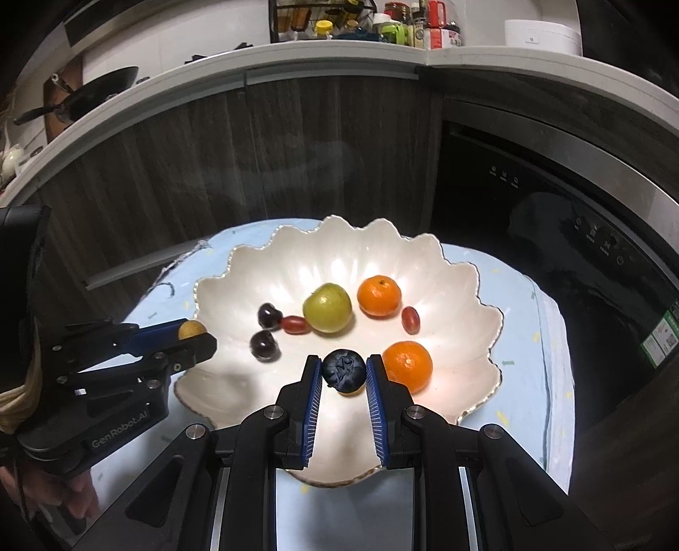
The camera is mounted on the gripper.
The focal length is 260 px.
what is distance between the surface at (x=306, y=176) and the blueberry at pixel (x=343, y=369)
A. 779 mm
B. 1922 mm
C. 1224 mm
D. 496 mm
Answer:
D
Report the depth value at the surface at (x=321, y=193).
A. 66 mm
B. 554 mm
C. 273 mm
D. 135 mm
Answer:
B
The surface at (x=278, y=252) vs the blueberry at pixel (x=343, y=369): is the first one nearer the camera?
A. No
B. Yes
Answer:
A
depth of the surface at (x=248, y=467)
A. 54 mm
B. 36 mm
Answer:
A
need distance the surface at (x=486, y=156) to the surface at (x=312, y=145)
A. 671 mm
B. 340 mm
C. 87 mm
D. 172 mm
Answer:
B
